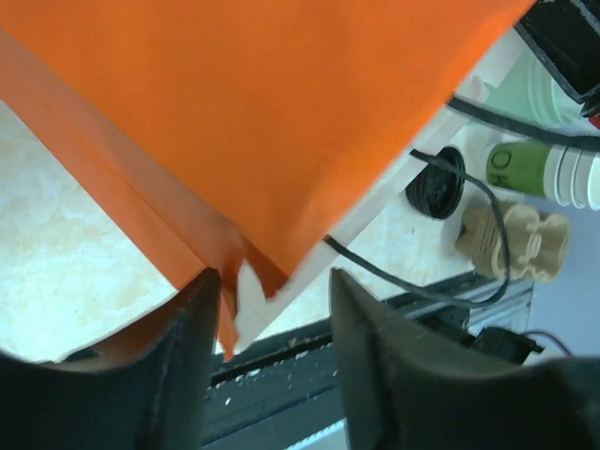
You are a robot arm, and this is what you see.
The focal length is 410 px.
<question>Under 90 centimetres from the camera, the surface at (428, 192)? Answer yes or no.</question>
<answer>yes</answer>
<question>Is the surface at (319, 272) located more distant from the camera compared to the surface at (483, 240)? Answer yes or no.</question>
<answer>no</answer>
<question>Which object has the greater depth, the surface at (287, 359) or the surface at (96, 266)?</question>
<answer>the surface at (287, 359)</answer>
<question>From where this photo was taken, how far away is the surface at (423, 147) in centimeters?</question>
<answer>50.8 centimetres</answer>
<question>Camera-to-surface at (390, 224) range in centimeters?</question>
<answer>51.9 centimetres</answer>
